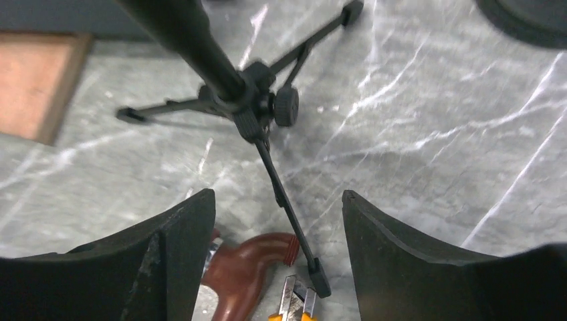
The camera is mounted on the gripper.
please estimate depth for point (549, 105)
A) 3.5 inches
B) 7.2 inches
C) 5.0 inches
B
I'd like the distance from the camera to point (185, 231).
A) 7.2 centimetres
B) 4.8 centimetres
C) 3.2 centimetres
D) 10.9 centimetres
D
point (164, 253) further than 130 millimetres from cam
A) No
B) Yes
A
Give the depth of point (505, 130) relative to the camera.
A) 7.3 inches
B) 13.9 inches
A
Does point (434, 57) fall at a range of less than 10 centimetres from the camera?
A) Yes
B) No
B
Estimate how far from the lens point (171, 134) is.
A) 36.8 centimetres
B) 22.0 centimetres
B
